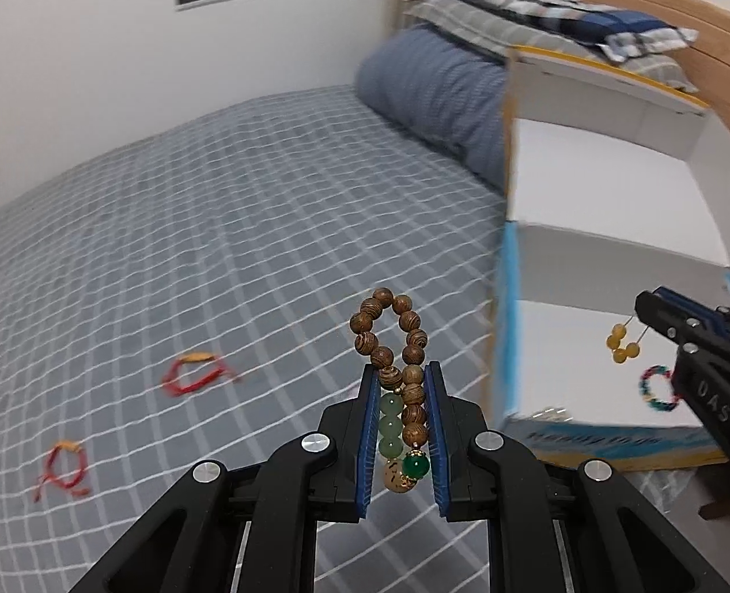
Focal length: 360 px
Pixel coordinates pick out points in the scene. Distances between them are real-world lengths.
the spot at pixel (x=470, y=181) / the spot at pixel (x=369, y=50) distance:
29.3 in.
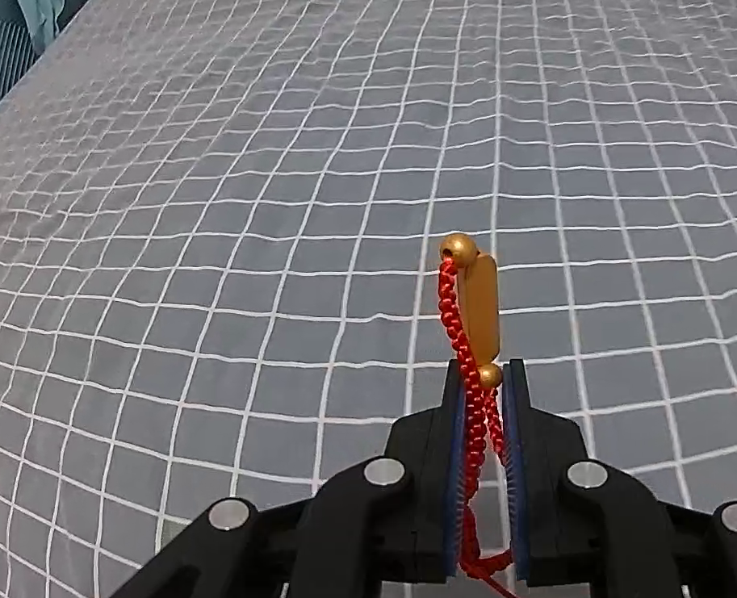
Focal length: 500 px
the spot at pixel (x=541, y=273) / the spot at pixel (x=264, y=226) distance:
8.6 in.
